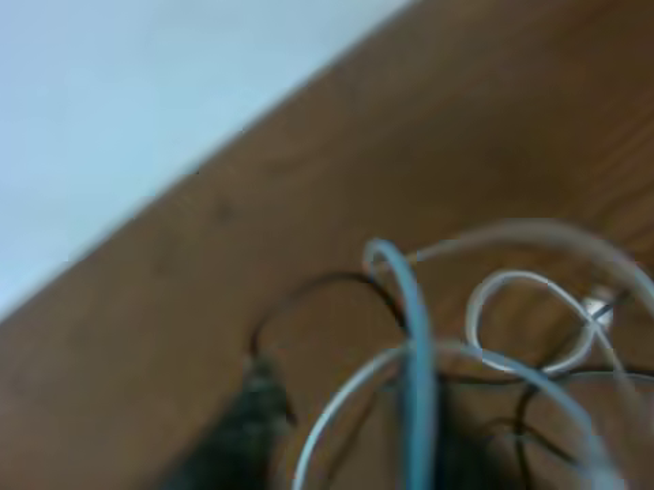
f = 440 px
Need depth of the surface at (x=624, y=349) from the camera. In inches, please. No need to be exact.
The surface at (x=624, y=349) sits about 12 in away.
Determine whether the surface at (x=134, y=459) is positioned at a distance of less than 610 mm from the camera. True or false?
true
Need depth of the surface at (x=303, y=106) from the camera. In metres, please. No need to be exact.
Somewhere near 0.50 m.
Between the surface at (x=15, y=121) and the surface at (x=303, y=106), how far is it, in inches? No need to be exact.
Estimated: 11 in.
